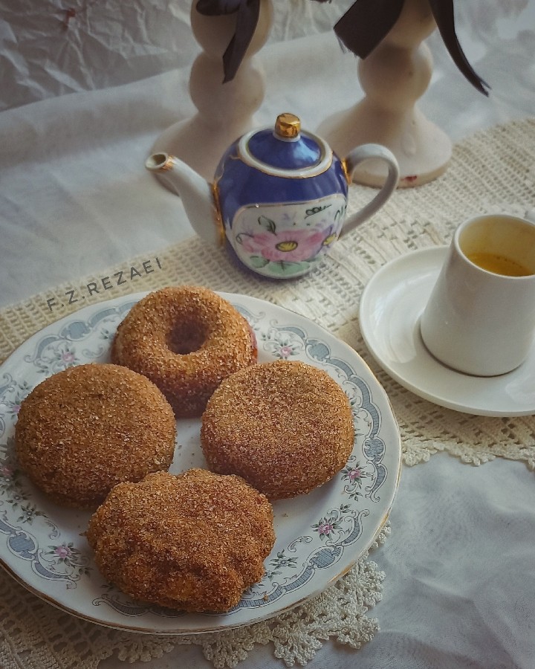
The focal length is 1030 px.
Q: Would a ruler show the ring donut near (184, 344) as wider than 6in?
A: no
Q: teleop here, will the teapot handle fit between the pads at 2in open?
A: yes
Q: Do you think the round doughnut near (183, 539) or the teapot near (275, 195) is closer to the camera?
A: round doughnut
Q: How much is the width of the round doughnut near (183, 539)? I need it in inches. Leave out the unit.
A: 3.4
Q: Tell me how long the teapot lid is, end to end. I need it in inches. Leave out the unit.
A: 2.2
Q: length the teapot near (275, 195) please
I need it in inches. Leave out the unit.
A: 5.8
